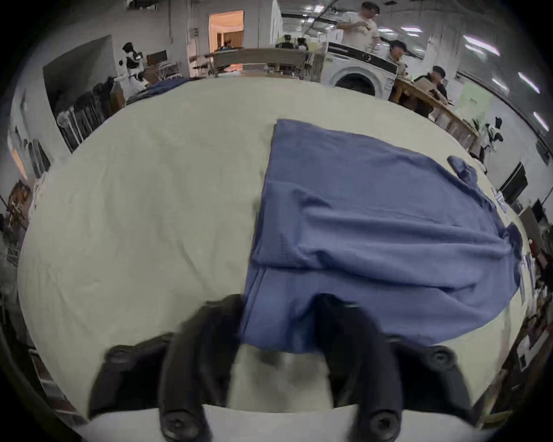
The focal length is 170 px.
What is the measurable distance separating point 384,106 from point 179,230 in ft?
2.741

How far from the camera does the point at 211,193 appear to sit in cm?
15.8

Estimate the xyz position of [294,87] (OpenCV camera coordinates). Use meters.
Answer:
(0.061, -0.469, 0.463)

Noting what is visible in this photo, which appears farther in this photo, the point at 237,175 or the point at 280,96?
the point at 280,96

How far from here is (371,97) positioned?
0.594 metres

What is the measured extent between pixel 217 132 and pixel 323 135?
0.163 metres

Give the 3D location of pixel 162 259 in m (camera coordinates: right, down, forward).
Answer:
(-0.097, 0.033, 0.119)

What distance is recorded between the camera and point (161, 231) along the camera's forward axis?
0.436 ft

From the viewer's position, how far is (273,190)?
0.556 ft

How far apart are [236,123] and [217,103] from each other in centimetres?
14.8

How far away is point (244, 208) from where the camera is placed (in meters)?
0.151

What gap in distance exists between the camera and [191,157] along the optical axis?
191mm

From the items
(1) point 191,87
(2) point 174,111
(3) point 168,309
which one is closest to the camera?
(3) point 168,309

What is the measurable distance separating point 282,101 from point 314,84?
399 mm

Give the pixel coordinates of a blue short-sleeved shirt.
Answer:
(376, 225)

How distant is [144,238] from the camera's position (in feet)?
0.418

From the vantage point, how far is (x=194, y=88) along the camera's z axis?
466 millimetres

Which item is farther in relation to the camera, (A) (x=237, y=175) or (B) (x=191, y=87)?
(B) (x=191, y=87)
